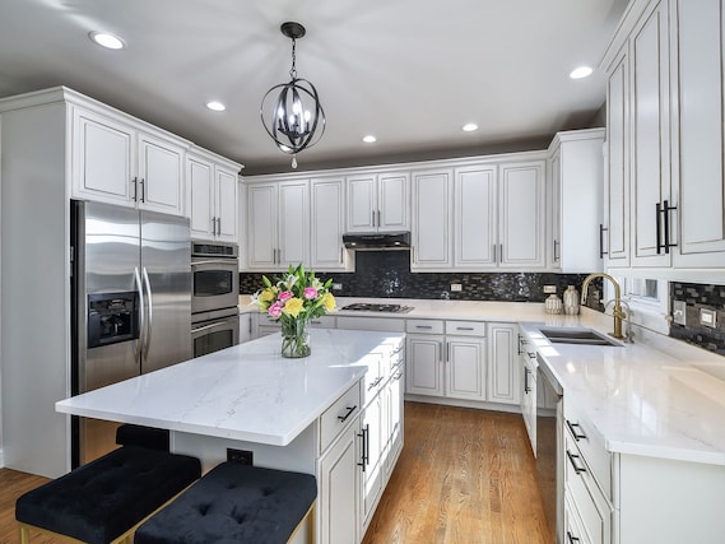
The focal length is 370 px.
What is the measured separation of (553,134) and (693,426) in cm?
318

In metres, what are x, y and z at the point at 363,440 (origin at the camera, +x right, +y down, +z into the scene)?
(0.01, 0.75, 1.64)

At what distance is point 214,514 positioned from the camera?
1.05 metres

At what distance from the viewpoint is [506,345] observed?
10.6 feet

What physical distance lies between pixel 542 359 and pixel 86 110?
306cm

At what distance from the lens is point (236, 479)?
122 cm

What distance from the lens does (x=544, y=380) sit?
5.93ft

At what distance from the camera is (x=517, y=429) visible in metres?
2.97

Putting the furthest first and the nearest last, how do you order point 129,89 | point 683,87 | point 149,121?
point 149,121, point 129,89, point 683,87

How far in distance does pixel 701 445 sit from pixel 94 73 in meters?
3.51

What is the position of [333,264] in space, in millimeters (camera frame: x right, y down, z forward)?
(-328, -88, 4183)

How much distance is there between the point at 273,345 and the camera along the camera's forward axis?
2.10 m

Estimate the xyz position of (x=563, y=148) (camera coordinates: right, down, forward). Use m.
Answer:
(1.61, -0.99, 2.89)

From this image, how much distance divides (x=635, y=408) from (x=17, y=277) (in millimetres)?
3320

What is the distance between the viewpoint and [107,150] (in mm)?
2465

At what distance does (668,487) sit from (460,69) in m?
2.36

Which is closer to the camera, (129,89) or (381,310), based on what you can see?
(129,89)

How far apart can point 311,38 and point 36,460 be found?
3.06 metres

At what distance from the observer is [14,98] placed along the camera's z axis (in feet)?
7.64

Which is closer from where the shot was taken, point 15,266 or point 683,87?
point 683,87

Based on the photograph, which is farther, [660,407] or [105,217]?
[105,217]

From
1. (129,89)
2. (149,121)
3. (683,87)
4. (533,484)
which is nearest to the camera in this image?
(683,87)

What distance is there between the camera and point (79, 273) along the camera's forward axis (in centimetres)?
222
